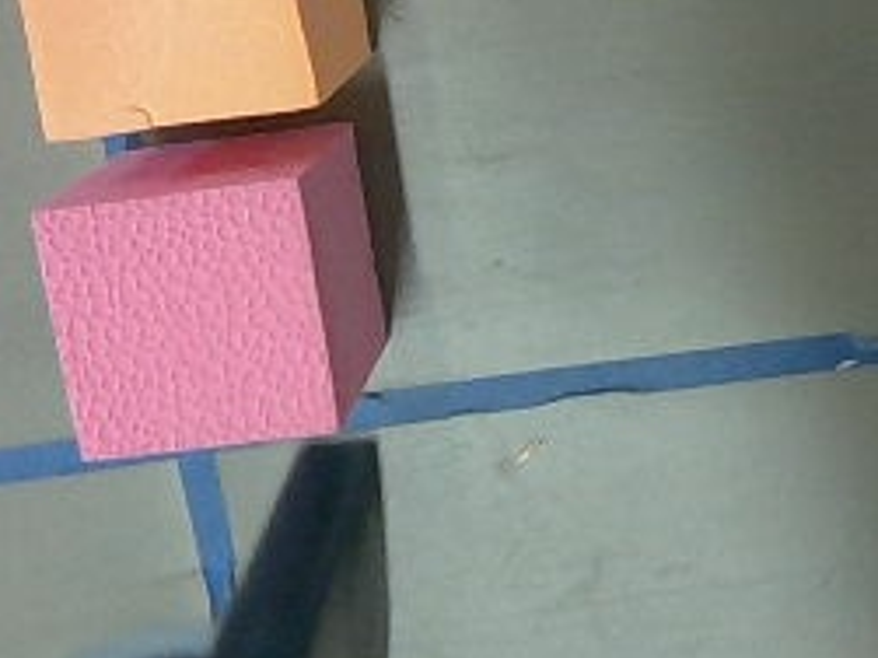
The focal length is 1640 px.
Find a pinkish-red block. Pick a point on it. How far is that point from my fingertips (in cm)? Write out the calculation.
Where the fingertips would meet: at (759, 502), depth ≈ 15.9 cm
Pinkish-red block: at (211, 281), depth ≈ 36.1 cm
Ahead = object depth − fingertip depth = 36.1 − 15.9 = 20.2 cm
Right of the fingertips ≈ -10.6 cm
Down from the fingertips ≈ 0.0 cm
Straight-line distance = √(ahead² + right² + down²) = √(20.2² + (-10.6)² + 0.0²) = 22.8 cm
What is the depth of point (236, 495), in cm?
43.6
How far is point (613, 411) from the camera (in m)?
0.43
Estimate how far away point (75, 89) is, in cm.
35.4
